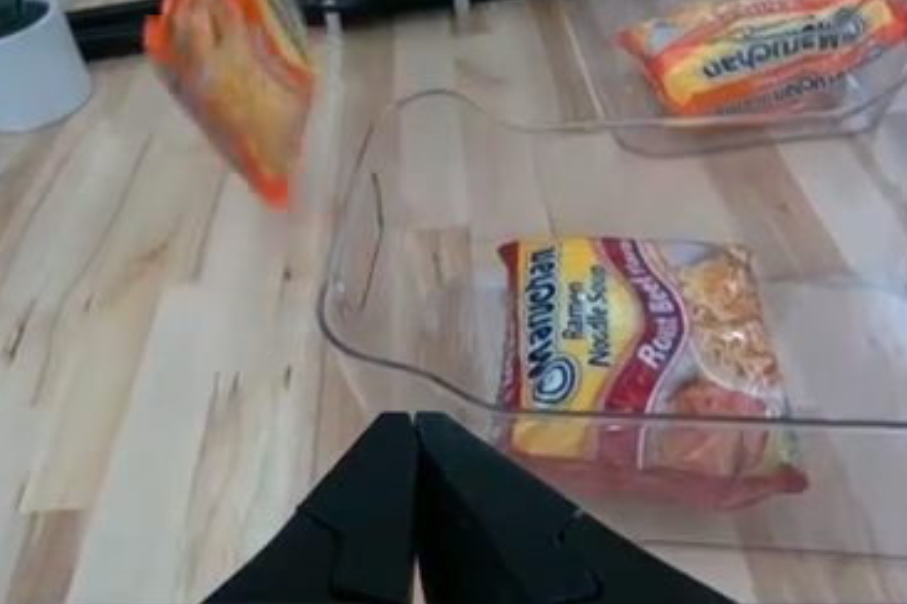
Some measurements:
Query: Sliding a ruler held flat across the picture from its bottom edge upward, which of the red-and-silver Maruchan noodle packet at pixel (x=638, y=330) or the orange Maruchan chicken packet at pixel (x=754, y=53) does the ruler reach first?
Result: the red-and-silver Maruchan noodle packet
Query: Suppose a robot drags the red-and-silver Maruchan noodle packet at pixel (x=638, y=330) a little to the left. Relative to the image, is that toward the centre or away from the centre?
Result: toward the centre
